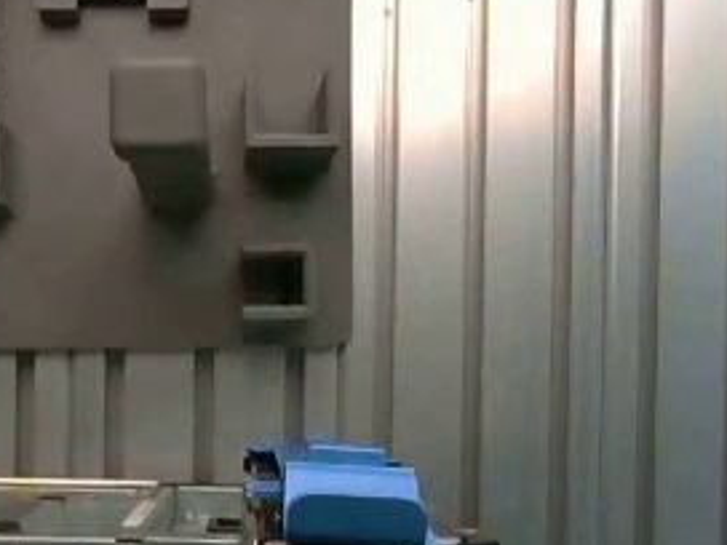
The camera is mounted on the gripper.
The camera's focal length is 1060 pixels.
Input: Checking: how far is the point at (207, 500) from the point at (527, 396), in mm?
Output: 151
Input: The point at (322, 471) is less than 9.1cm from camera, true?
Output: no
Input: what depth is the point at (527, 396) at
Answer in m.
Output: 0.481
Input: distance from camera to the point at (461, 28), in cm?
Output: 49.8
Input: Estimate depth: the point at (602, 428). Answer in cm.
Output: 48.3
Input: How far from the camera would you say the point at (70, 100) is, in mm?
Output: 464
